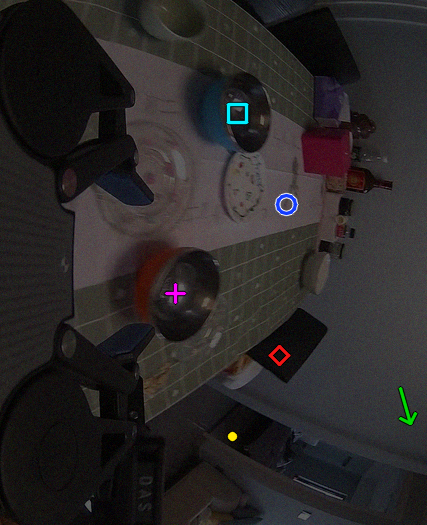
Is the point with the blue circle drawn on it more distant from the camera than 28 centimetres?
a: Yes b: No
a
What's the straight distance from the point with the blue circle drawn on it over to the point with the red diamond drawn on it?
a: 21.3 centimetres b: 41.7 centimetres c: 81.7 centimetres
b
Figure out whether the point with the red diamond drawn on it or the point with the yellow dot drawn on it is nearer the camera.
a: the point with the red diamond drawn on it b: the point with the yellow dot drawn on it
a
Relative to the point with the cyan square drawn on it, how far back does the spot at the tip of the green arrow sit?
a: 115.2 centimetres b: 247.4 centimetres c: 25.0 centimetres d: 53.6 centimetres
d
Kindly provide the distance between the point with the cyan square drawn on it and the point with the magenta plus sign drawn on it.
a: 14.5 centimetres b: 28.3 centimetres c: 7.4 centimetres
b
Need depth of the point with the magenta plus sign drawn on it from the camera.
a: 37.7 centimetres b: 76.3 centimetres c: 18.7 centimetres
a
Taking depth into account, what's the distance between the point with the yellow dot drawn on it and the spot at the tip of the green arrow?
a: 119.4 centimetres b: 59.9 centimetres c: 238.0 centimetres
c
